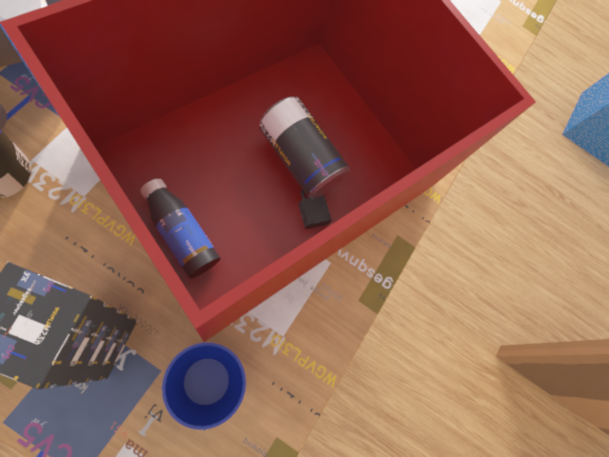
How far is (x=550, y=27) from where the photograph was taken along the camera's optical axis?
206.1cm

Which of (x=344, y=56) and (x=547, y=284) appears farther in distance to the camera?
(x=547, y=284)

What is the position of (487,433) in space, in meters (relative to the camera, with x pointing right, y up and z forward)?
(0.611, -0.684, 1.410)

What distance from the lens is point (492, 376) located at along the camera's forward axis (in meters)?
1.473

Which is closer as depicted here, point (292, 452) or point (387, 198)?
point (387, 198)

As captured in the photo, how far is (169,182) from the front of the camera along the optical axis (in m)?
0.560

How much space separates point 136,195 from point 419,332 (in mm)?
1180

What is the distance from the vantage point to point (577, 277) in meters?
1.662

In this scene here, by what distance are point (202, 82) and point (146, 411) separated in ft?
1.374

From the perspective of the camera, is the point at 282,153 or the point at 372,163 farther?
the point at 372,163

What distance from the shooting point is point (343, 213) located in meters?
0.596

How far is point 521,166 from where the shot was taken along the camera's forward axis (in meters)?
1.773

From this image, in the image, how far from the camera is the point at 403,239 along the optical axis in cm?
60.6

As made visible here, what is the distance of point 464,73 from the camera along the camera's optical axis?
18.89 inches

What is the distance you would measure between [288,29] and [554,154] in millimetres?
1654

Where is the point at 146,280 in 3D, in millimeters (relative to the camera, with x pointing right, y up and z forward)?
(-195, -64, 520)

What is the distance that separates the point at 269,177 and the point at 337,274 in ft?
0.537
